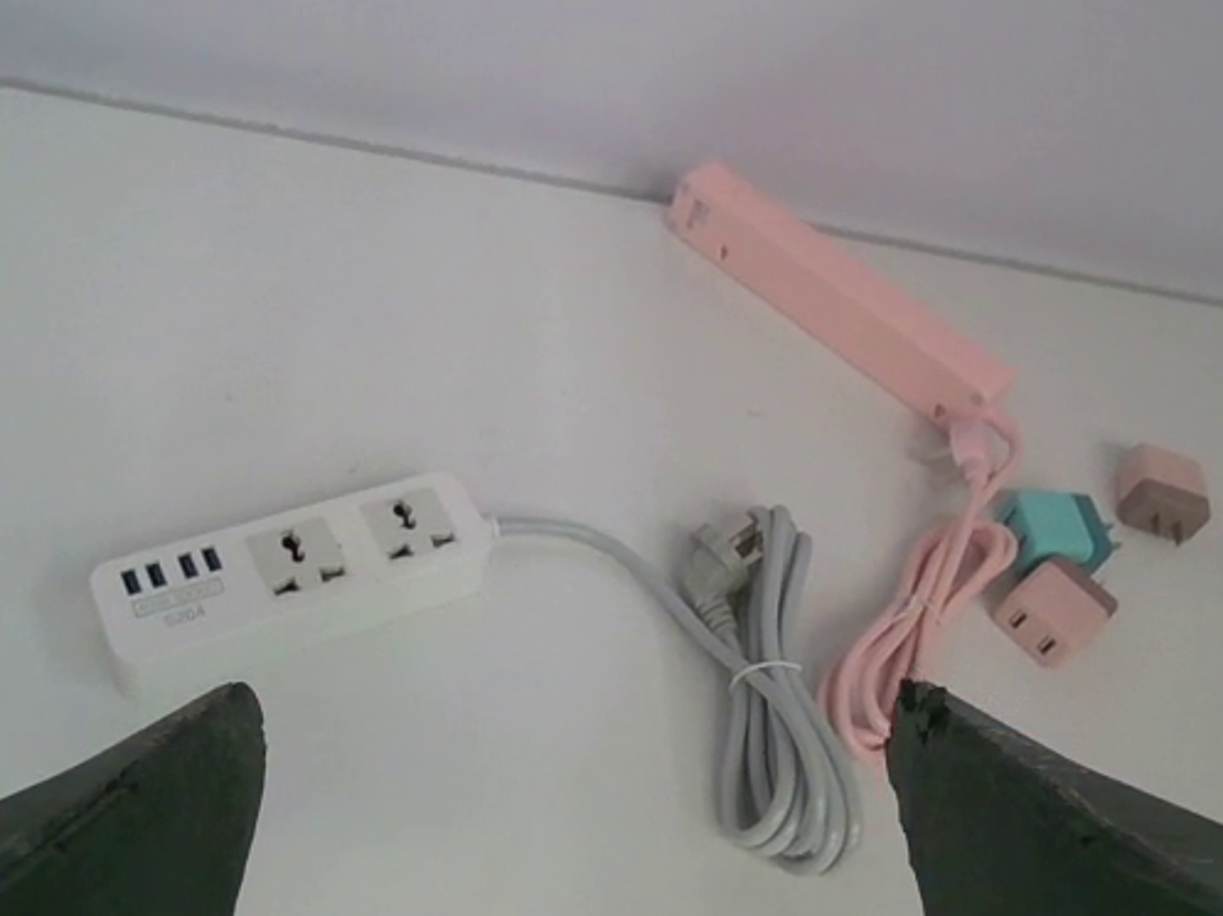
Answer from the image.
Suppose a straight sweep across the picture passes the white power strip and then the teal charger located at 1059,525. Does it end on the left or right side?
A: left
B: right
B
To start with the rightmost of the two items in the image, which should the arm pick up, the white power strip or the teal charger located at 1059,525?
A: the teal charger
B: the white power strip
A
